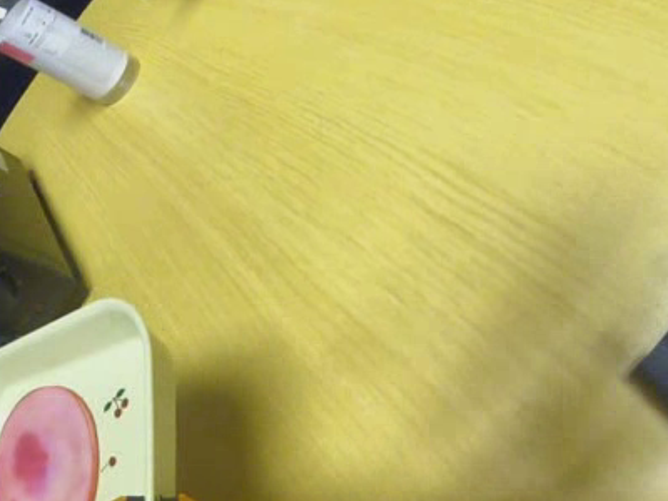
What's the range from the camera to the bench at (455,212)? Give it in centimetres. Format: JSON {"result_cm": 25.3}
which is deeper the spot at pixel (234,159) or the spot at pixel (391,268)
Format: JSON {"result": "spot at pixel (234,159)"}
The spot at pixel (483,91) closer than 10 cm to the lens? Format: JSON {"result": false}
Estimate how far from the lens the spot at pixel (10,286) is. Give it in centimetres. Format: JSON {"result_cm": 31.1}
Camera-to-spot at pixel (89,141) range? Give it in centimetres. Format: JSON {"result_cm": 46.3}
How much depth separates the spot at pixel (600,177) from the spot at pixel (343,254)? Give it in centimetres. Format: JSON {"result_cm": 5.9}
Calculate the distance from the spot at pixel (89,141) to the bench at (455,212). Give it in centimetres. Format: JSON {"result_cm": 36.3}
What's the straight distance from the spot at pixel (600,177) over to the spot at pixel (234,159)? Give it in centimetres. Format: JSON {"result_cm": 22.4}
